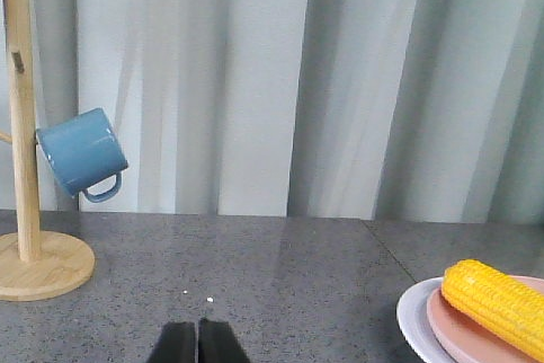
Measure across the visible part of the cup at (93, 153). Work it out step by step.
Physical span ≈ 6.5 cm
Edge pixels: (54, 172), (118, 143)
Apparent span = √((118 − 54)² + (172 − 143)²) = 70 px
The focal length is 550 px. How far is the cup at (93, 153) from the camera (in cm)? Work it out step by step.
Distance from the camera = focal length × physical span / apparent span = 550 × 6.5 / 70 = 51.1 cm
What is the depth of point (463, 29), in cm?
68.4
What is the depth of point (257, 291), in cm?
57.9
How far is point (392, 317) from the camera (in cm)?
55.4
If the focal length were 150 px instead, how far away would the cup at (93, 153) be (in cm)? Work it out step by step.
Distance from the camera = focal length × physical span / apparent span = 150 × 6.5 / 70 = 13.9 cm
